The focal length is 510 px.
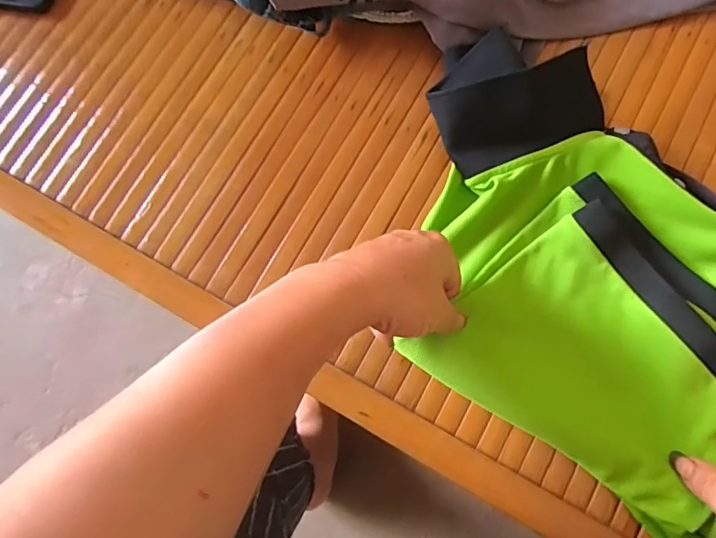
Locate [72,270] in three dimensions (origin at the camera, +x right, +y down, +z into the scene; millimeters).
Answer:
(-396, -1, 762)

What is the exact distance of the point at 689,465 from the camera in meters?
0.311

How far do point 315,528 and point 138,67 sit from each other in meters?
0.547

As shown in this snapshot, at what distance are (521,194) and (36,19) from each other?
442mm

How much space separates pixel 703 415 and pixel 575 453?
3.38 inches

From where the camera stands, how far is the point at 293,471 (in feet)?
1.248

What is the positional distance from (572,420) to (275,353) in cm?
21.6

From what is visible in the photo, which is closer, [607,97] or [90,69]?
[607,97]

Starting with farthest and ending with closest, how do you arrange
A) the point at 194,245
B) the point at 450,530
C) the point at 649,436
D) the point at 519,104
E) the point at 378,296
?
the point at 450,530, the point at 194,245, the point at 519,104, the point at 649,436, the point at 378,296

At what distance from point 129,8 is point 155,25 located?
0.094 feet

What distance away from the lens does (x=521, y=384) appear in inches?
13.48

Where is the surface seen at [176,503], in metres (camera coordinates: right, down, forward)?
(-0.066, 0.086, 0.202)

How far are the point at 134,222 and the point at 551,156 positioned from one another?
0.331 meters

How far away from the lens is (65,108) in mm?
454

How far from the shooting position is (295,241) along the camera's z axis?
15.87 inches

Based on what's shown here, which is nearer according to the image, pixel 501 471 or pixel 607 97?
pixel 501 471

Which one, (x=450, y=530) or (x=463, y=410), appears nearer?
(x=463, y=410)

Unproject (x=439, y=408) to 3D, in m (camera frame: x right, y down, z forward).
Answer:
(0.060, 0.099, 0.366)

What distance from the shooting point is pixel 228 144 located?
424mm

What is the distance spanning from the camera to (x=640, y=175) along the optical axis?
35.0 centimetres

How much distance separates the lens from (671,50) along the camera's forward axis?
39.0 centimetres

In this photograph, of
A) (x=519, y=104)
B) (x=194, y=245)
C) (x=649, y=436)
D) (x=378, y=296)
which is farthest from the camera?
(x=194, y=245)

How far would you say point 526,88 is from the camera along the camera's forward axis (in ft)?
1.162
